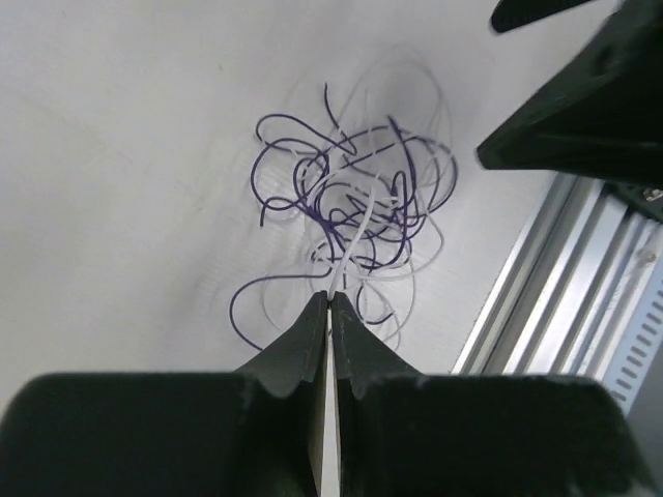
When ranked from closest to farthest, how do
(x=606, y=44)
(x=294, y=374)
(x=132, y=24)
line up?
(x=294, y=374) < (x=606, y=44) < (x=132, y=24)

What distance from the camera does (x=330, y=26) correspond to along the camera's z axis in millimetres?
296

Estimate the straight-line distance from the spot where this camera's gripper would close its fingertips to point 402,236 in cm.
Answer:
17.2

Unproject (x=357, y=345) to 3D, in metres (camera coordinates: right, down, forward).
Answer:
(0.006, 0.021, 0.094)

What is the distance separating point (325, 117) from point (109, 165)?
0.15 meters

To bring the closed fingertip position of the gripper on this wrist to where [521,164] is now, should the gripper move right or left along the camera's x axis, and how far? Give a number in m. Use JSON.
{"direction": "right", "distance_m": 0.083}

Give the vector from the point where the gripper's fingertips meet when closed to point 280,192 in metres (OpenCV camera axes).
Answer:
(-0.037, -0.062, 0.142)

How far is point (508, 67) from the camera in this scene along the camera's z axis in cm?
32.3

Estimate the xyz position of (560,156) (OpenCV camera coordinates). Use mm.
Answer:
(92, -40, 164)

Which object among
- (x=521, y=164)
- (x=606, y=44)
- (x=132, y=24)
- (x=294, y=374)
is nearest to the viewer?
(x=294, y=374)

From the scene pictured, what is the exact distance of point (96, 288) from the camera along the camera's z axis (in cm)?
27.1

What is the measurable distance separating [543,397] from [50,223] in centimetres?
31.1

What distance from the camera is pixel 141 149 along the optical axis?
27.4cm

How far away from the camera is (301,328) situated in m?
0.11

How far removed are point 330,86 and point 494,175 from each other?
146 mm

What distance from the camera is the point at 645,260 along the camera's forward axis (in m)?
0.35

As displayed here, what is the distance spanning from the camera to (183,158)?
11.00 inches

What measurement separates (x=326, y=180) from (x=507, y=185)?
0.15 metres

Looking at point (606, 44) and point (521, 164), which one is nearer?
point (606, 44)

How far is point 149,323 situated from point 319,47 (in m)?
0.23

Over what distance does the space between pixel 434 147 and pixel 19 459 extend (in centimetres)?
31.6

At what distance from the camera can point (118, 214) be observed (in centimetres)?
27.2

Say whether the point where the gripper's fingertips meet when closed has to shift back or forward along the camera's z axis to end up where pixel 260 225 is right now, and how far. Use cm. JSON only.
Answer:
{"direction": "forward", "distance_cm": 14.0}

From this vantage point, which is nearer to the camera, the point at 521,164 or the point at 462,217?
the point at 521,164

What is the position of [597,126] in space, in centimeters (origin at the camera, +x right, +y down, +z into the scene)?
(9.4, -4.6, 14.3)

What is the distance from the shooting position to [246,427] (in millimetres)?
33
